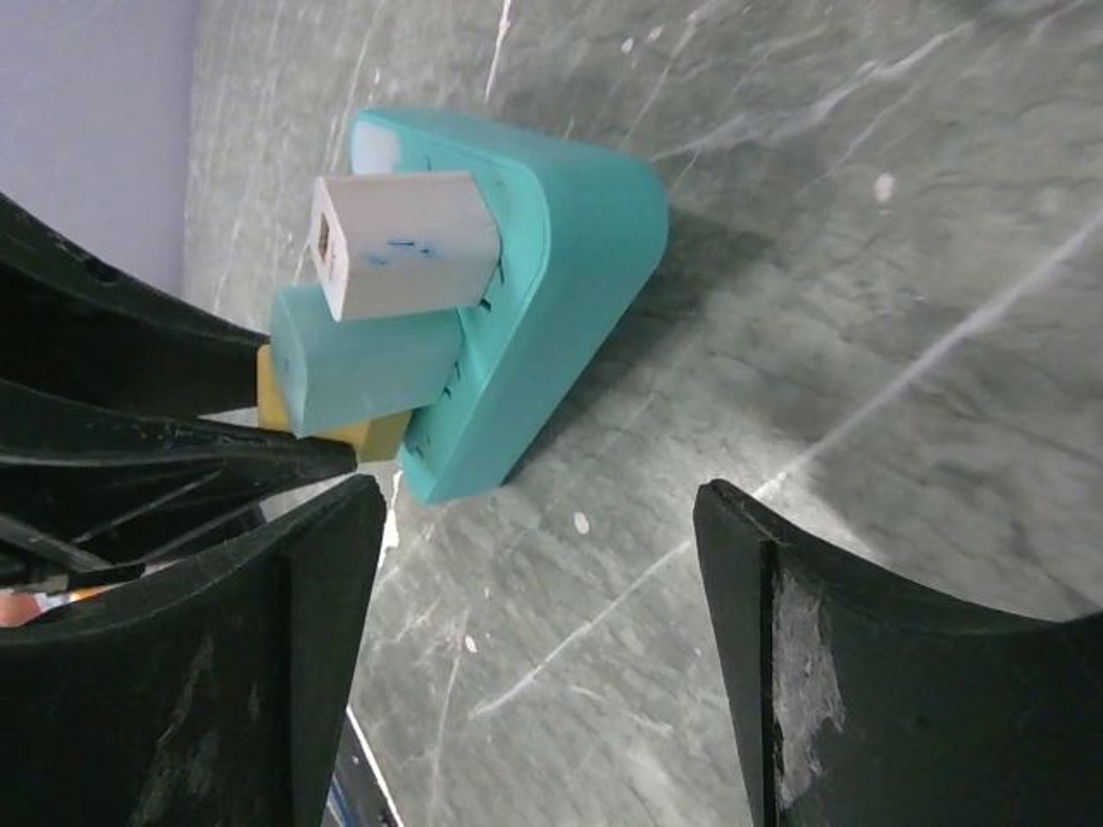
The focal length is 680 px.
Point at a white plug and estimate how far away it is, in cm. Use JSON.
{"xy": [404, 245], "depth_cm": 13.9}
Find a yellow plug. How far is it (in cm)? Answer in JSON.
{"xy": [376, 438], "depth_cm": 21.9}
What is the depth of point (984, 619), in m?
0.07
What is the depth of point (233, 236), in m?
0.53
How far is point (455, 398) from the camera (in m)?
0.19
